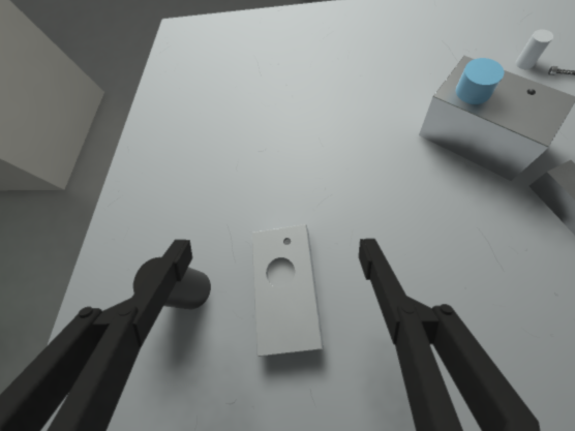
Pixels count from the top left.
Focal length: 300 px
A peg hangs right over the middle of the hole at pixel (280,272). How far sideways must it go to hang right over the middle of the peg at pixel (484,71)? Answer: roughly 19.0 cm
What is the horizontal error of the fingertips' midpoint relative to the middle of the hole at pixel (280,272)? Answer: roughly 0.9 cm
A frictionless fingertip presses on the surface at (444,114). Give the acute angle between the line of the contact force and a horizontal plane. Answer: roughly 0 degrees
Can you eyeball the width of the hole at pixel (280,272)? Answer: roughly 2.2 cm
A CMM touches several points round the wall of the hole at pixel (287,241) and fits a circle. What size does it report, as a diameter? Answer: roughly 0.6 cm
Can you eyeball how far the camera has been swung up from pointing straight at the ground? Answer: roughly 22 degrees
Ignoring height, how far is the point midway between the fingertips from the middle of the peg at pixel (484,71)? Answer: roughly 18.1 cm
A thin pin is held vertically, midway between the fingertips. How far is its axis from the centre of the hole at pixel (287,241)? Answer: roughly 1.9 cm
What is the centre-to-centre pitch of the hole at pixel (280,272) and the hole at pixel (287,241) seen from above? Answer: roughly 2.3 cm
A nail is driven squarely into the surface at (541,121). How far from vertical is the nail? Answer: roughly 0 degrees
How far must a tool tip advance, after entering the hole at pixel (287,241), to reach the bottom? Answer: roughly 0.4 cm
